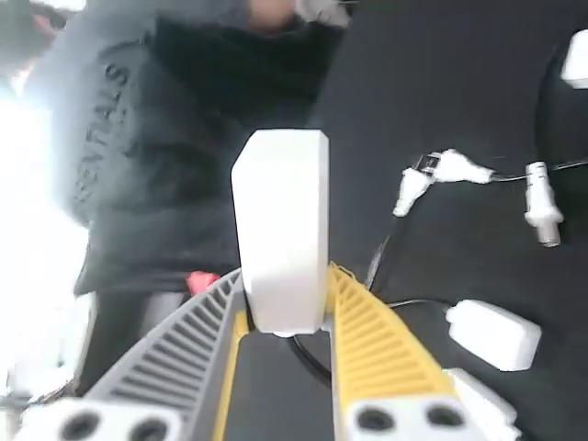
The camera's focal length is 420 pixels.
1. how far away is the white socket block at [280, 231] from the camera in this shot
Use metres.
0.113
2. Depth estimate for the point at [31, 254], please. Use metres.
1.605
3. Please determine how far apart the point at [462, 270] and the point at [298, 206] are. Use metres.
0.237
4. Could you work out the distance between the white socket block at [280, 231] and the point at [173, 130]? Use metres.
0.487
